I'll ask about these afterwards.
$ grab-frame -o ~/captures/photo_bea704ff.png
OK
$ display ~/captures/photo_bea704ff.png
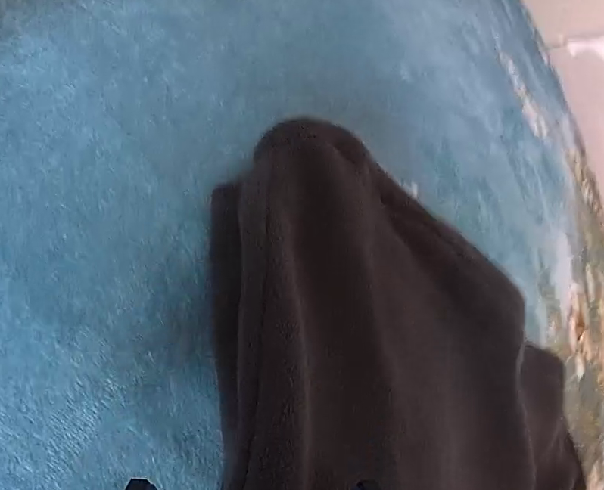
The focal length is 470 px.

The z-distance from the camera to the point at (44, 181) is 143 millimetres.
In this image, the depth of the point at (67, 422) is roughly 126 millimetres.
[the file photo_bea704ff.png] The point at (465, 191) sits 395 millimetres from the camera.
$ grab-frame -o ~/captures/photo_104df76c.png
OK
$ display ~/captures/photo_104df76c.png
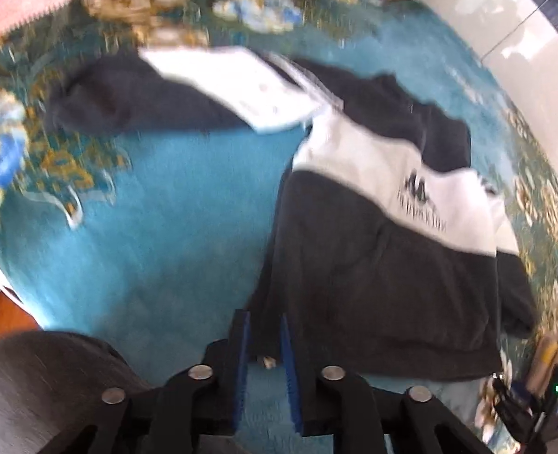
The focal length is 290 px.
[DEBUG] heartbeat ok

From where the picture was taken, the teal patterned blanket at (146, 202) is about 247 millimetres away.
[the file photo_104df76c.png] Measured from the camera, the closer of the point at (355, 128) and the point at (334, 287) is the point at (334, 287).
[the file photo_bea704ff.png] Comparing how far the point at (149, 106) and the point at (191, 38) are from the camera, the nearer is the point at (149, 106).
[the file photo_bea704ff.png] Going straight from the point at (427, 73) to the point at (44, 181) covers 357 millimetres.
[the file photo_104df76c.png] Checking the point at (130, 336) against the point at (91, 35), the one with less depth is the point at (130, 336).
